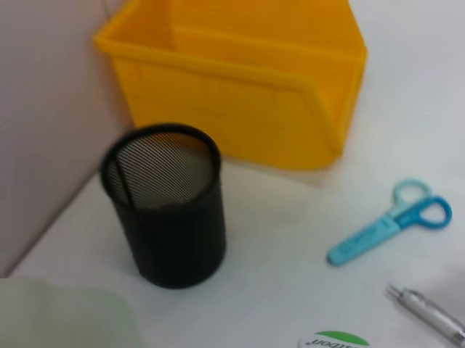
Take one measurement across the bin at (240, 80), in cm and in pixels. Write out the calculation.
True size ≈ 22.7 cm
Edge pixels: (120, 85), (360, 85)
Apparent size = 360 − 120 = 240 px
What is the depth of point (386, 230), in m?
0.376
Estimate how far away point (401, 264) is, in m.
0.363
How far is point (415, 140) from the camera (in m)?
0.453
